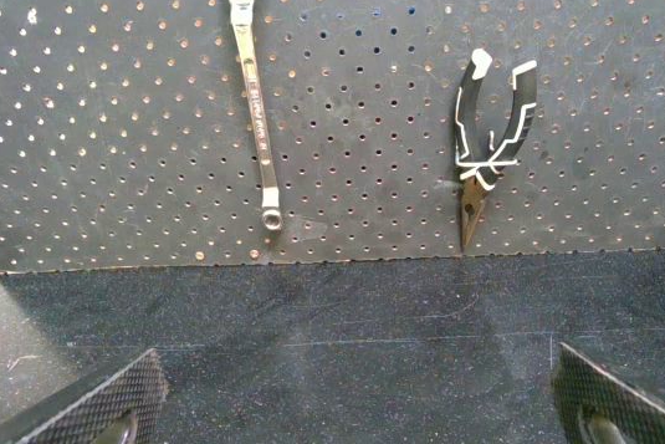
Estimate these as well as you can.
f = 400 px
1. L/R offset to the pliers near column 477, row 171 from the tips?
right by 8.5 centimeters
2. How far apart sideways are the gripper tips and the pegboard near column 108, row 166, and in what direction?
left by 21.8 centimeters
3. How far must I push the gripper forward so the fingertips line up with the pegboard?
around 24.0 centimeters
4. What is the depth gap between the gripper fingertips and the pliers near column 477, row 171, along the approach direction only?
around 22.9 centimeters
